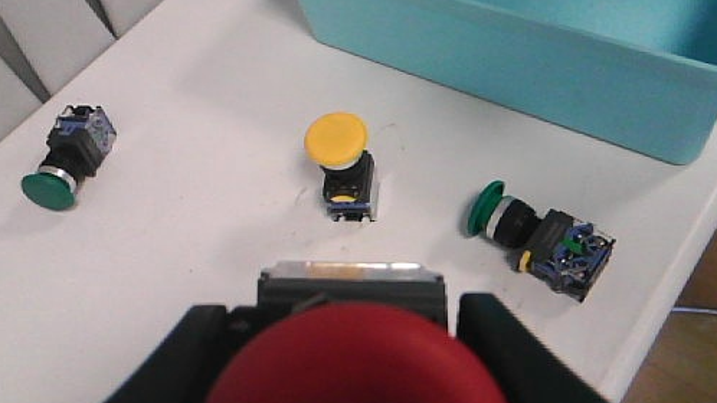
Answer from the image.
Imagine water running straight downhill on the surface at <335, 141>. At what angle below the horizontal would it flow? About 3 deg
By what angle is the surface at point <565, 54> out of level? About 85 deg
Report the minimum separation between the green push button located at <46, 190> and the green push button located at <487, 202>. About 27.2 centimeters
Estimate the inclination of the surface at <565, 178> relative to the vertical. About 90 deg
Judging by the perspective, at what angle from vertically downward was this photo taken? About 33 deg
